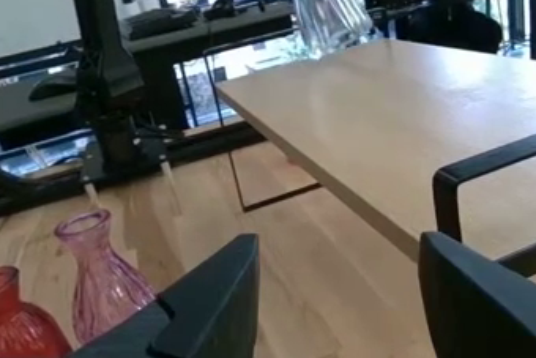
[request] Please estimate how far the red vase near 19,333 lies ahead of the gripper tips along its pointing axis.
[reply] Approximately 147 millimetres.
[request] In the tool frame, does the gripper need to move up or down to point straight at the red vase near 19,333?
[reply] Down.
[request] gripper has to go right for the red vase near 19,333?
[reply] No.
